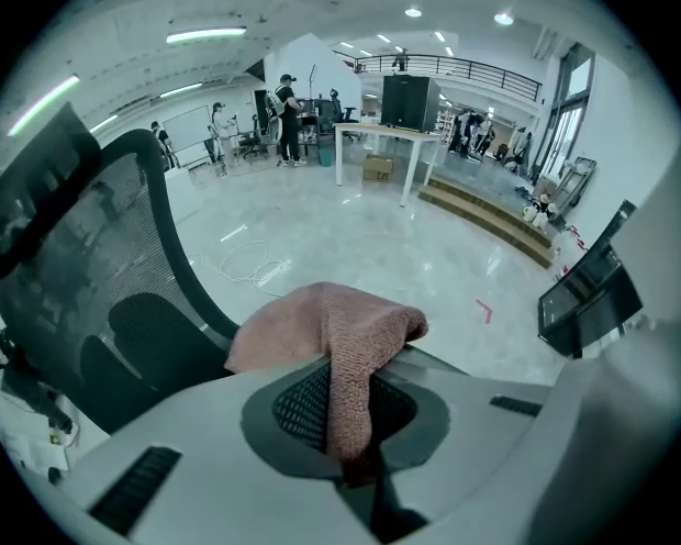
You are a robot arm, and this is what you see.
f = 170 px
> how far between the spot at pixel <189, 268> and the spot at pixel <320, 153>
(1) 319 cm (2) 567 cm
(1)
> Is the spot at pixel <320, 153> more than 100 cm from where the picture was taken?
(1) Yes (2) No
(1)
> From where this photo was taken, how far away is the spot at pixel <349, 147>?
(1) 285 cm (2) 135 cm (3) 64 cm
(1)
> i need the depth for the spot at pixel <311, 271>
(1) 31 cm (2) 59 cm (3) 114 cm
(3)
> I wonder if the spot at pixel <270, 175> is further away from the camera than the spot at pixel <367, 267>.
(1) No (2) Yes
(2)
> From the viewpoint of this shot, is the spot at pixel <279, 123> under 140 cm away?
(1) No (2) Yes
(1)
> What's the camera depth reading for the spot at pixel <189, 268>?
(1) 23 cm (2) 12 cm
(1)
